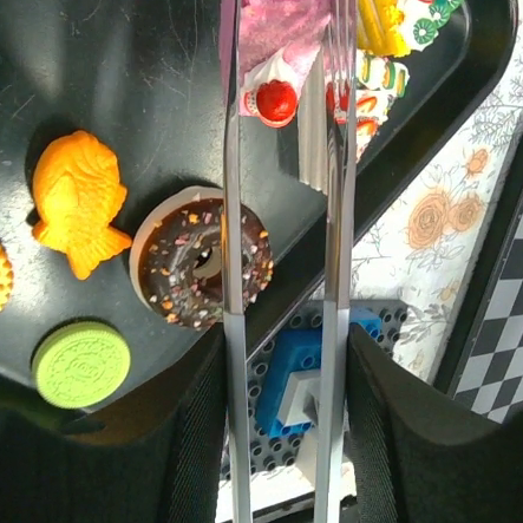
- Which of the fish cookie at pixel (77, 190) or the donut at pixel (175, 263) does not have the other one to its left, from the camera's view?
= the fish cookie
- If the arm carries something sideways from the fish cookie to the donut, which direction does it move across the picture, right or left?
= right
